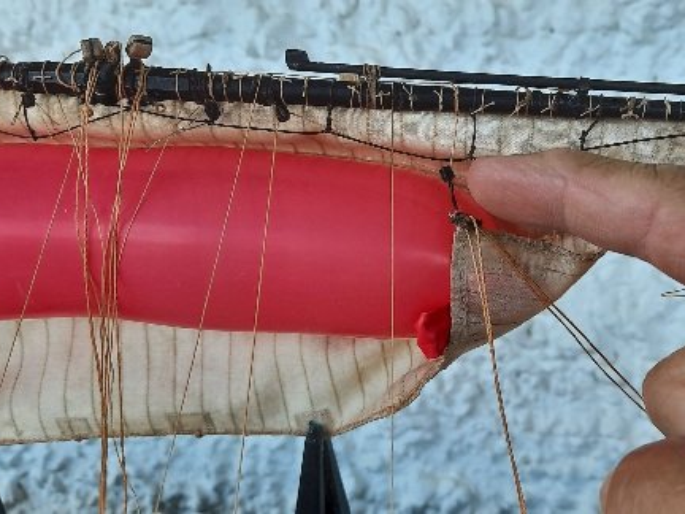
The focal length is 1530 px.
Q: Q: distance between the thin rope at (x=573, y=329) and the rigging line at (x=669, y=137)?
A: 11.3 centimetres
Q: Say which is nearer to the lens: the rigging line at (x=669, y=137) or the thin rope at (x=573, y=329).
A: The rigging line
Q: How far would I have to move to get from pixel (x=170, y=149) to pixel (x=225, y=346) in a straight line?
A: 4.5 centimetres
Q: From the viewpoint of this shot, is pixel (x=48, y=359) under 24 centimetres away?
A: No
Q: Next, the distance between pixel (x=108, y=111) and pixel (x=48, y=359).
A: 5.8 centimetres
Q: What distance separates pixel (x=225, y=346) from the camera?
A: 29.8 centimetres
